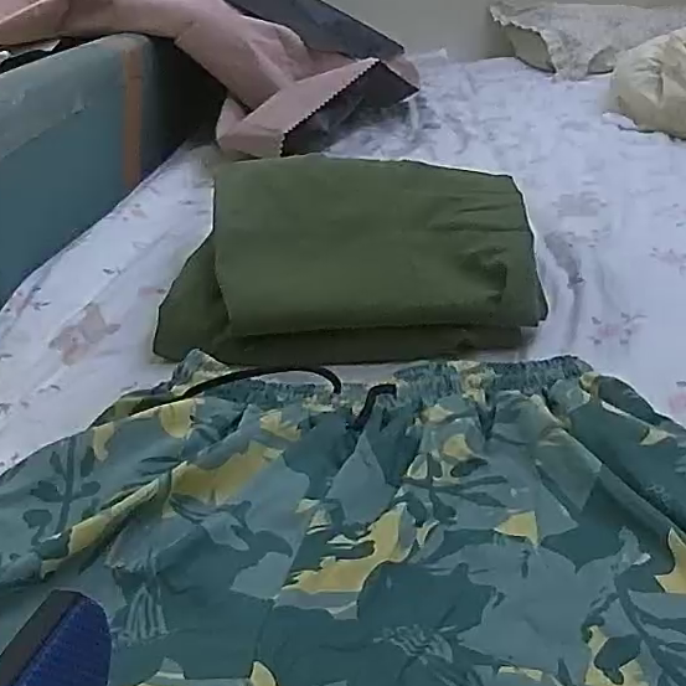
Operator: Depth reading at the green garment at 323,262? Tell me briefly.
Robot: About 56.6 cm.
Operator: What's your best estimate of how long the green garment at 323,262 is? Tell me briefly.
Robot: Around 28.1 cm, longest side.
